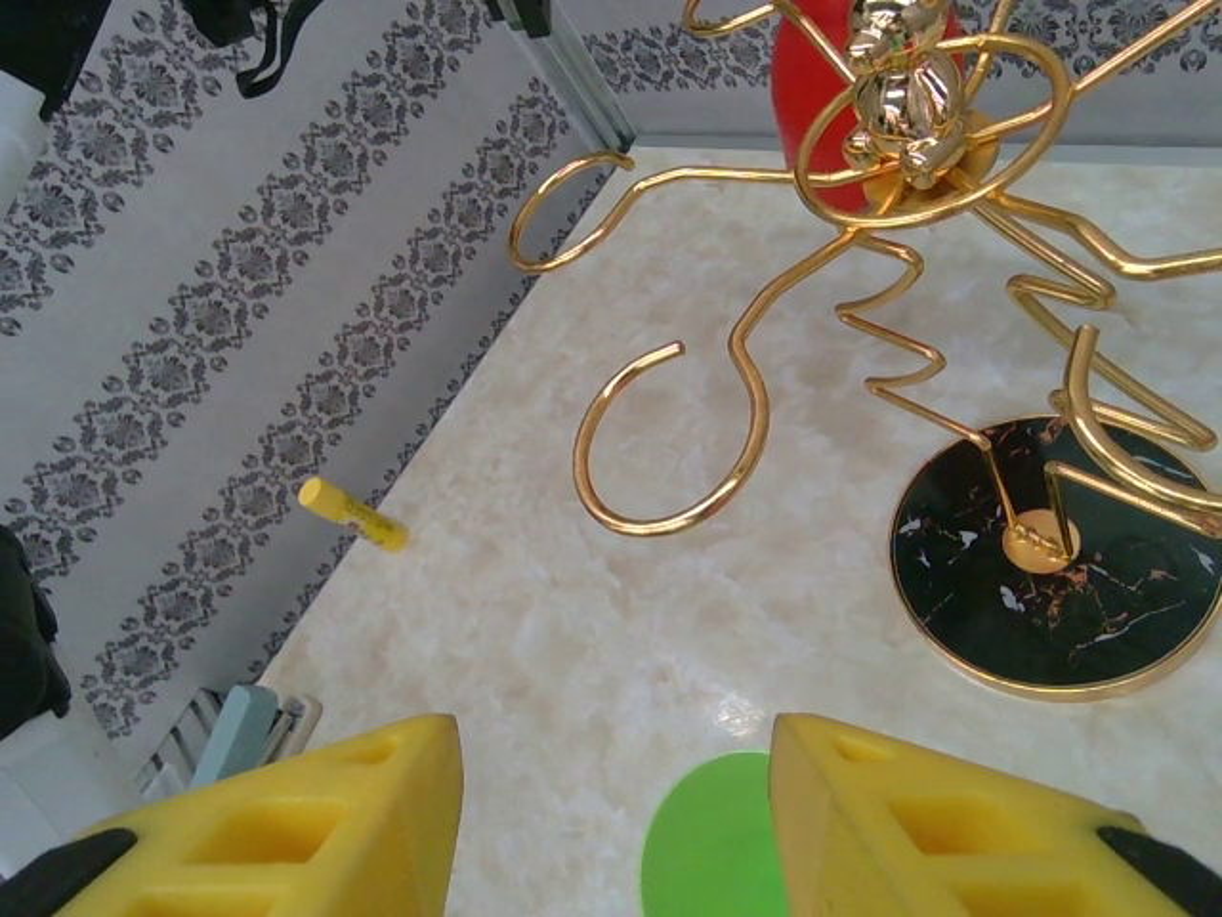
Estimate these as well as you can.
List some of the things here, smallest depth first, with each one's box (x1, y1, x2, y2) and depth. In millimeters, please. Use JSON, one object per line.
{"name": "gold bear figurine", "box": [844, 0, 968, 189], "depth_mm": 180}
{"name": "green round disc", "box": [642, 753, 789, 917], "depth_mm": 264}
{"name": "black bag", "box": [0, 525, 71, 739], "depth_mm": 285}
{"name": "red vase", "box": [771, 0, 960, 212], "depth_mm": 296}
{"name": "yellow marker", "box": [298, 478, 409, 552], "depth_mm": 610}

